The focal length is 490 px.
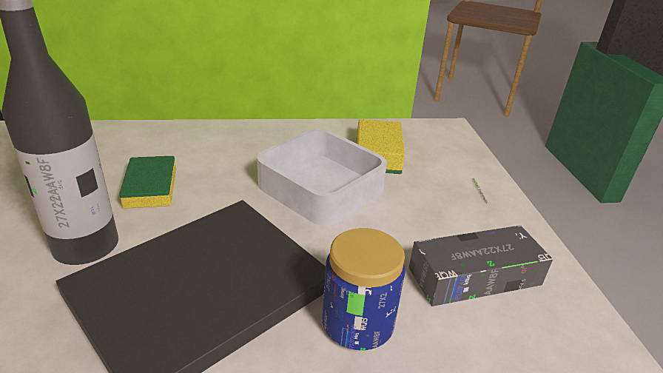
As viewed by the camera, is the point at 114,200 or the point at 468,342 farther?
the point at 114,200

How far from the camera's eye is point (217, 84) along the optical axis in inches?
48.36

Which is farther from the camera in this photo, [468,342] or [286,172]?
[286,172]

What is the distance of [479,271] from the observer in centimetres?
53.8

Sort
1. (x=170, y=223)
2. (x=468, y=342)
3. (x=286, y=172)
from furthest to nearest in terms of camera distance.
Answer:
(x=286, y=172)
(x=170, y=223)
(x=468, y=342)

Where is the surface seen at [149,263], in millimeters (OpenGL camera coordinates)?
(-205, -86, -548)

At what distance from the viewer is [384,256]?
1.502 feet

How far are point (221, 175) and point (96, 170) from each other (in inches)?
8.95

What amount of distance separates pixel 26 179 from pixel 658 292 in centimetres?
175.0

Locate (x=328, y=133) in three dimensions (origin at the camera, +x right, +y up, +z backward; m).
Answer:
(-0.005, 0.085, -0.777)

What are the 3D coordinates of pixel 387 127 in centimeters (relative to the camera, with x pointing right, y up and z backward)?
(9.5, 10.0, -82.9)

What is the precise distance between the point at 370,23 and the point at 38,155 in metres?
0.89

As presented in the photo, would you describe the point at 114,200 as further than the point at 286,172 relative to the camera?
No

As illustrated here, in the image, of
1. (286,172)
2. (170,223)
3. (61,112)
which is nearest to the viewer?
(61,112)

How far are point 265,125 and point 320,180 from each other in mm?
208

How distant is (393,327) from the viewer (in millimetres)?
498

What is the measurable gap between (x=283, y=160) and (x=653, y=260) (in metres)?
1.54

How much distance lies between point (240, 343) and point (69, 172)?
0.25 m

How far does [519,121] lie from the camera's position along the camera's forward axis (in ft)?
8.38

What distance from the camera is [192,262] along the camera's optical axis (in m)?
0.55

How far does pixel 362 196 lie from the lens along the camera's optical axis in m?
0.69

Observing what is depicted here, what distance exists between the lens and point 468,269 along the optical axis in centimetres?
54.0

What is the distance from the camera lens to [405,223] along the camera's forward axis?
0.67 m
